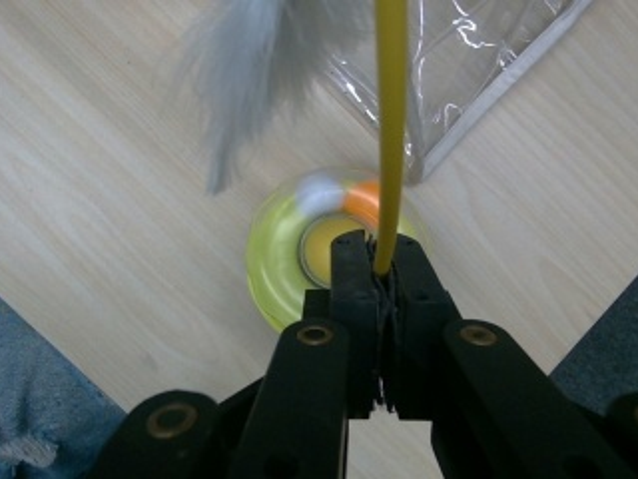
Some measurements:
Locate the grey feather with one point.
x=244, y=68
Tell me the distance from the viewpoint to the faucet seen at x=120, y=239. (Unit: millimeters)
I can't see the faucet here.
